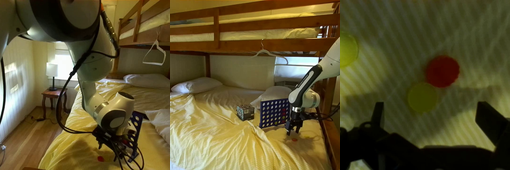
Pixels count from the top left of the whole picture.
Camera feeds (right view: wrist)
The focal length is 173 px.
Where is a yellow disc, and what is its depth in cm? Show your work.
Position in the image: (422, 97)
Opposite edges: (415, 111), (429, 83)
Size in pixels = √((429 − 415)² + (111 − 83)²) = 31 px
True size ≈ 3.2 cm
Distance from the camera = focal length × true size ÷ size in pixels = 173 × 3.2 ÷ 31 = 17.9 cm
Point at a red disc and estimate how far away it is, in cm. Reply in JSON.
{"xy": [443, 71], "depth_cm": 16.1}
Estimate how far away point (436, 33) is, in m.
0.15
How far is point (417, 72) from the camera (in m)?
0.16
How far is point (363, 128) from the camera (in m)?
0.11
